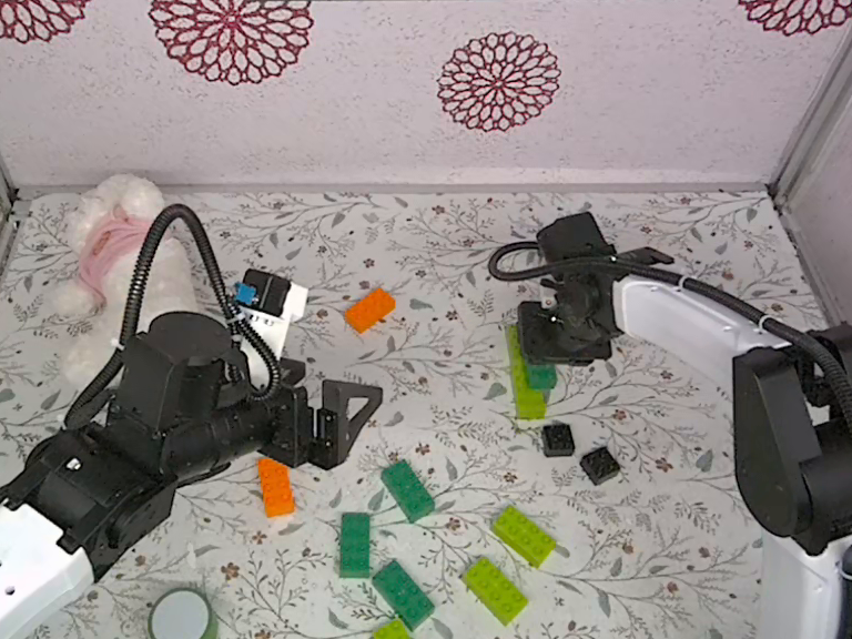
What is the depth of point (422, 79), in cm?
114.1
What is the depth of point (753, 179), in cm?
126.7
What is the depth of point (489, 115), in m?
1.190
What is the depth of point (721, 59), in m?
1.116
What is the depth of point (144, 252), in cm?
54.1
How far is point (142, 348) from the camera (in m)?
0.537
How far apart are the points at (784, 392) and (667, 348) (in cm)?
14.0
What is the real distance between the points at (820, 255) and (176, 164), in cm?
95.7
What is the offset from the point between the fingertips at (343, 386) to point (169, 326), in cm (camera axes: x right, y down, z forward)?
-11.7, -6.4, -16.4
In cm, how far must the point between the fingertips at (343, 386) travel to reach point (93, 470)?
25.7
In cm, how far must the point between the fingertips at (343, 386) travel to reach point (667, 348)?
27.5
